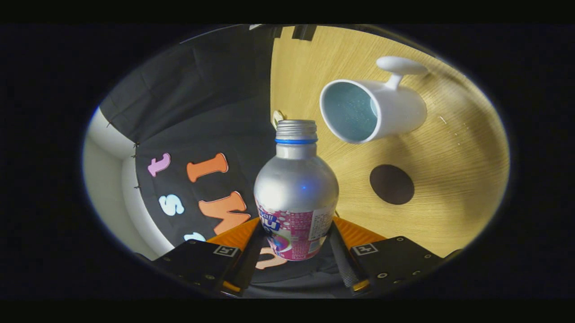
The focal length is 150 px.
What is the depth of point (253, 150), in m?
0.76
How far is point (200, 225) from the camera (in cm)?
62.9
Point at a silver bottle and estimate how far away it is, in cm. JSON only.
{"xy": [296, 189], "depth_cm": 8.9}
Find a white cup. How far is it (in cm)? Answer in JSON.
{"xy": [396, 115], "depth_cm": 7.5}
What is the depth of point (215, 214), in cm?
66.4
